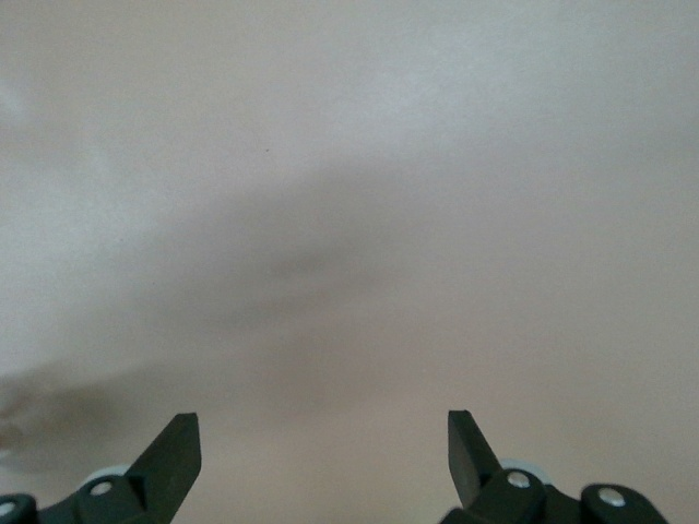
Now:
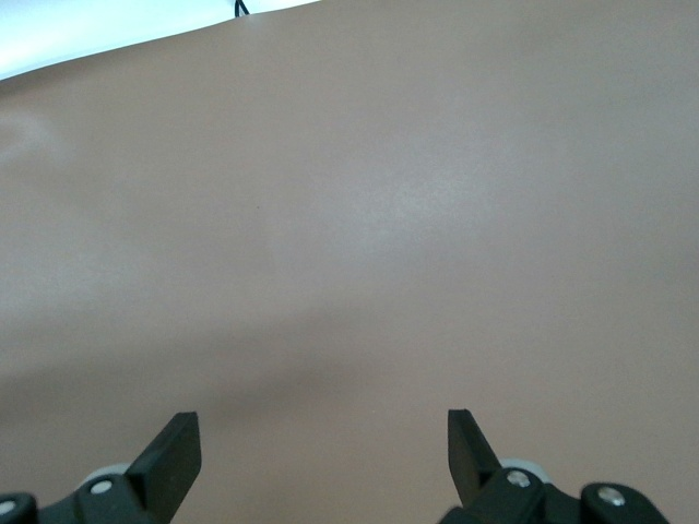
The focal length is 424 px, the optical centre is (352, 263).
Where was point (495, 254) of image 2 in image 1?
[572, 185]
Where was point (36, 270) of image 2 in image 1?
[30, 251]
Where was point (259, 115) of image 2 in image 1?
[253, 26]
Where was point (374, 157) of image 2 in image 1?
[411, 70]
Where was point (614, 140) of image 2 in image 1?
out of view
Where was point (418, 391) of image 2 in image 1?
[477, 348]
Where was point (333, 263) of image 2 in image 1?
[369, 213]
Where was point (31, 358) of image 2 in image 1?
[52, 344]
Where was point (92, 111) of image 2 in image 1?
[37, 45]
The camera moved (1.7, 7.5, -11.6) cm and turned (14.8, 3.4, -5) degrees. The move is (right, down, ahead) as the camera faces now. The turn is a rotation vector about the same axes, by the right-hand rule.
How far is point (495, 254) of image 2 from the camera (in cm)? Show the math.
Same point in image 1: (572, 185)
Lens distortion: small
Corrected for the turn = (572, 185) rotated by (-14.8, -3.4, 5) degrees = (540, 314)
Disparity in y = 314 - 254 = 60 px
Pixels from centre = 314 - 263 = 51 px
Depth = (focal length * move down - pixels from centre * move ahead) / disparity = (424 * 7.5 - 51 * (-11.6)) / 60 = (3180 - (-591.6)) / 60 = 3771.6 / 60 = 62.9 cm
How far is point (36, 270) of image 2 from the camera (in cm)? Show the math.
Same point in image 1: (30, 251)
Lens distortion: small
Corrected for the turn = (30, 251) rotated by (-14.8, -3.4, 5) degrees = (-21, 333)
Disparity in y = 333 - 270 = 63 px
Pixels from centre = 333 - 263 = 70 px
Depth = (focal length * move down - pixels from centre * move ahead) / disparity = (424 * 7.5 - 70 * (-11.6)) / 63 = (3180 - (-812)) / 63 = 3992 / 63 = 63.4 cm
